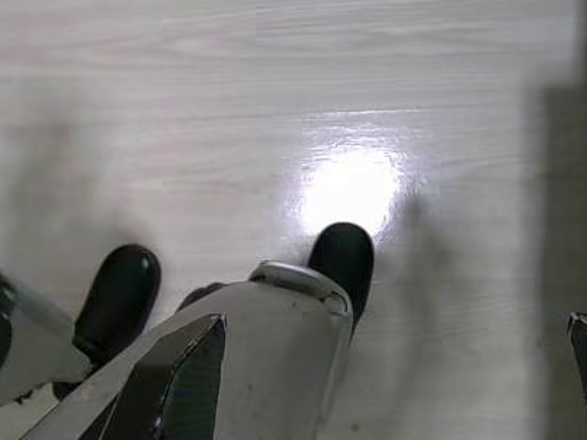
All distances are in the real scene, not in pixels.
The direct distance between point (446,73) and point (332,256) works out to nine inches.
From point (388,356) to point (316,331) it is sixteen inches.
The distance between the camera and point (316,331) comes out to ten inches.
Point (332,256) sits twenty-four inches from the camera.
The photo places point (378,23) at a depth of twenty-five inches.
